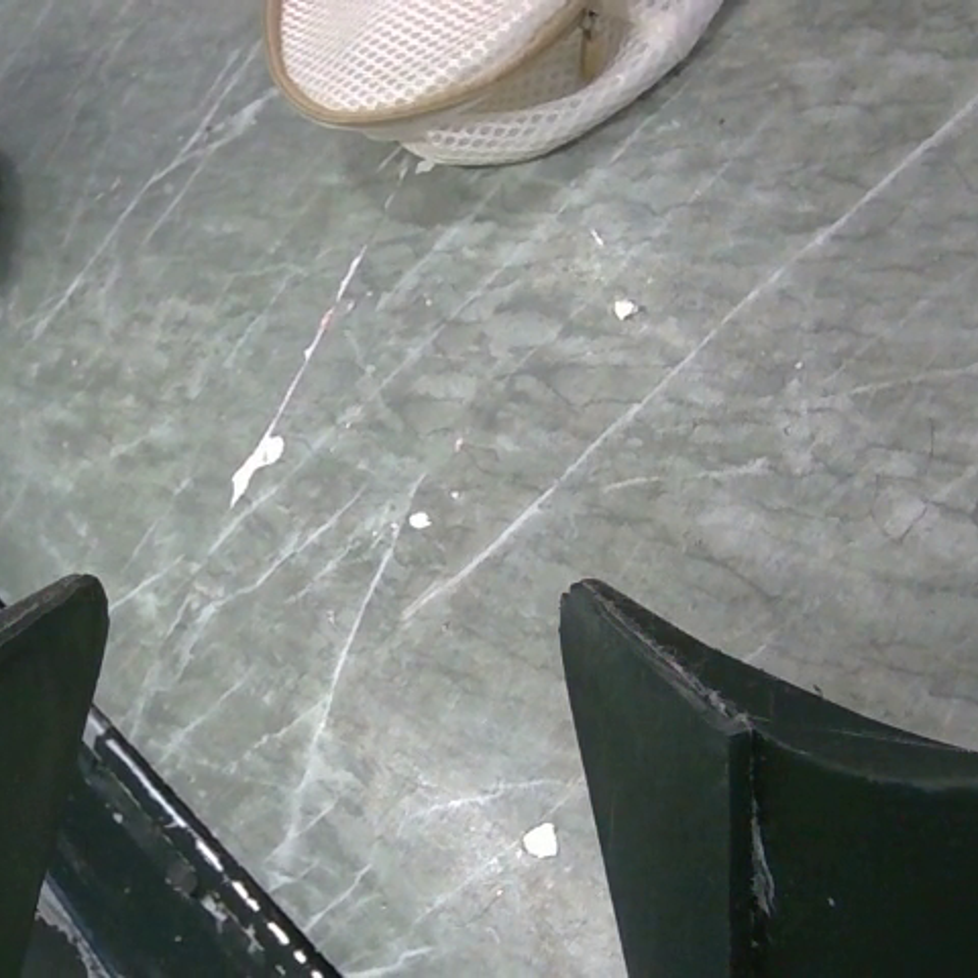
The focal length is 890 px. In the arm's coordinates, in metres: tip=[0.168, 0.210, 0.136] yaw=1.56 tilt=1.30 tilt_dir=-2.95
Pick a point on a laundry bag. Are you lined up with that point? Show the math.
Laundry bag: at (473, 80)
Spot straight below the gripper: (618, 684)
Offset right in the image ≈ -0.013 m
Offset up in the image ≈ 0.193 m
Image right, in the arm's axes = (cos(yaw), sin(yaw)) = (cos(1.56), sin(1.56)) = (0.011, 1.000)
Image up, in the arm's axes = (-sin(yaw), cos(yaw)) = (-1.000, 0.011)
Move = offset right × image right + offset up × image up = -0.013 × (0.011, 1.000) + 0.193 × (-1.000, 0.011) = (-0.193, -0.011) m
Target = tip + move = (0.168, 0.210) + (-0.193, -0.011) = (-0.025, 0.199) m
Length of the move = √((-0.193)² + (-0.011)²) = 0.193 m
Lined up (within 0.02 m)? 0.193 ≥ 0.02, so no
